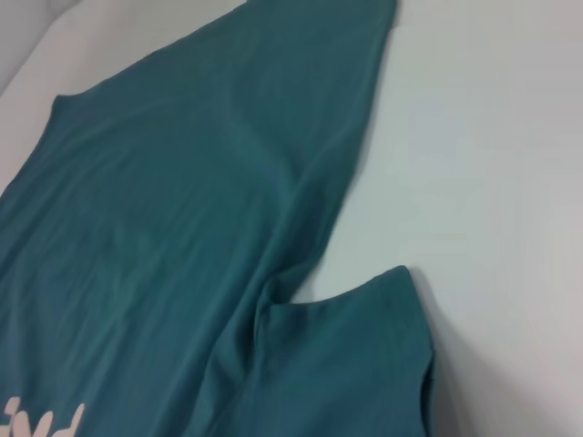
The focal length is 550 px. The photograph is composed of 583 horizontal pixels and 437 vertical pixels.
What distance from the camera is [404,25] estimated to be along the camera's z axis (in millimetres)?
421

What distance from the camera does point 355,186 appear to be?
33.9 centimetres

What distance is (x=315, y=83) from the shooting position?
0.44 metres

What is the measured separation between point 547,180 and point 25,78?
1024 millimetres

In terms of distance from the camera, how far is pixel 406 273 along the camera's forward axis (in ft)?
0.90

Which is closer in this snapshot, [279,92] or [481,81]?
[481,81]

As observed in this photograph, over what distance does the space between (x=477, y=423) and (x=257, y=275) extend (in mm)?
156

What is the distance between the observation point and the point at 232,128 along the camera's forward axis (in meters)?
0.47

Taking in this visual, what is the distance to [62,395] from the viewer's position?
1.215 ft

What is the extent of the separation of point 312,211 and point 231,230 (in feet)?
0.22

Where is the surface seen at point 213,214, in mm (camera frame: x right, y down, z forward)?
(-61, -5, 404)

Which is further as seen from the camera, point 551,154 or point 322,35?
point 322,35

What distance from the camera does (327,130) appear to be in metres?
0.39

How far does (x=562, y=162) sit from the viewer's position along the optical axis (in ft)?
0.88

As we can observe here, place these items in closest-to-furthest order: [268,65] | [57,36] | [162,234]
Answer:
[162,234]
[268,65]
[57,36]

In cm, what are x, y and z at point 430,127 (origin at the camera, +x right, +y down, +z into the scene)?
(8.1, -5.7, 33.5)

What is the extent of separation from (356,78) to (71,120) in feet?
1.50

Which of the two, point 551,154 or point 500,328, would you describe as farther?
point 551,154

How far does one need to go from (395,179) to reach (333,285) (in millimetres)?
74

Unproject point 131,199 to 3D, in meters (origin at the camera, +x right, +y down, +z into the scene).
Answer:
(-0.147, -0.019, 0.494)

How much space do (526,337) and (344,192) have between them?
0.14 metres

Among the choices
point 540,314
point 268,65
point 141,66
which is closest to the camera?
point 540,314

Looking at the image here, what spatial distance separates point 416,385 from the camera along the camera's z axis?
232 mm
